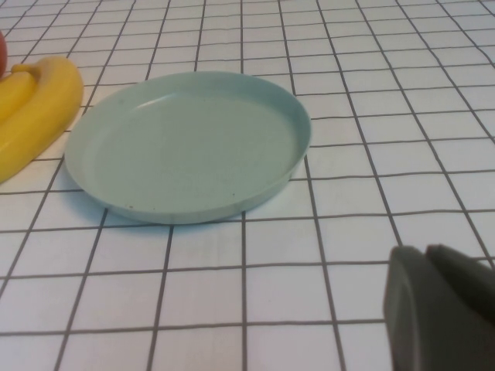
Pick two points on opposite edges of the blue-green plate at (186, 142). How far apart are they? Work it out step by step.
True size ~ 19.5 cm
Edge pixels: (65, 163), (311, 133)
Size in pixels = sqrt((311 - 65)**2 + (163 - 133)**2) = 248 px
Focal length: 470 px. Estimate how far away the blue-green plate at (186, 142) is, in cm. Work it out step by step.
Distance from the camera = focal length * true size / size in pixels = 470 * 19.5 / 248 = 37.0 cm
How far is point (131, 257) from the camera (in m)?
0.309
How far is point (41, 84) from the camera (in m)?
0.426
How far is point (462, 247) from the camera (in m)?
0.303
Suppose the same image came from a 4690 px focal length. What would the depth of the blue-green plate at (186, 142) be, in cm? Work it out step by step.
Distance from the camera = focal length * true size / size in pixels = 4690 * 19.5 / 248 = 368.8 cm
